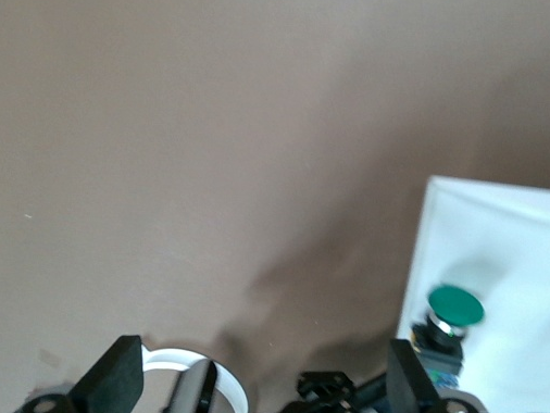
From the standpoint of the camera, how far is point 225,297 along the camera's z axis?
0.464 metres

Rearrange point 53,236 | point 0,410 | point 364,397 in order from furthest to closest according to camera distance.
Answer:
point 0,410
point 53,236
point 364,397

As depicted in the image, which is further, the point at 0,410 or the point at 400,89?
the point at 0,410

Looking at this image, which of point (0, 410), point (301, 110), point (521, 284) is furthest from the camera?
point (0, 410)

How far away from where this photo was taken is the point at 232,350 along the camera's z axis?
1.621 ft

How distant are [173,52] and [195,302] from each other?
26.6 cm

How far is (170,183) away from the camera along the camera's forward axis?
1.376 feet

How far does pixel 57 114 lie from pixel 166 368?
0.321 metres

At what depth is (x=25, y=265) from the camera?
51.4 cm

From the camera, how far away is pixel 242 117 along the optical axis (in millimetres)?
374

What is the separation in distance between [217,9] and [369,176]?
189 millimetres

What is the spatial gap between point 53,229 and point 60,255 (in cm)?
3.4

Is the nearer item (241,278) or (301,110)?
(301,110)

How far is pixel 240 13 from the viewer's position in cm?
33.7

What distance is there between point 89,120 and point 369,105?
26.5 centimetres

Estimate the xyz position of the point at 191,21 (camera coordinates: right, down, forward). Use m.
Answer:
(-0.069, -0.155, 0.349)

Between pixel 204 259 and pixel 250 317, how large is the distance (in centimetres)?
8.4

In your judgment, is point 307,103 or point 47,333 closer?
point 307,103

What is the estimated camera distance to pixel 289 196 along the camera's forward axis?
39.5 cm

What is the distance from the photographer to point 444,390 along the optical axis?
0.138 m

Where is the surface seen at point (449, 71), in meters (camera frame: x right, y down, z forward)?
(0.136, -0.106, 0.318)

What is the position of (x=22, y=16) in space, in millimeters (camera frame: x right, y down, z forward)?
(-227, -171, 383)

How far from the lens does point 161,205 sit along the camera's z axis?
433 millimetres
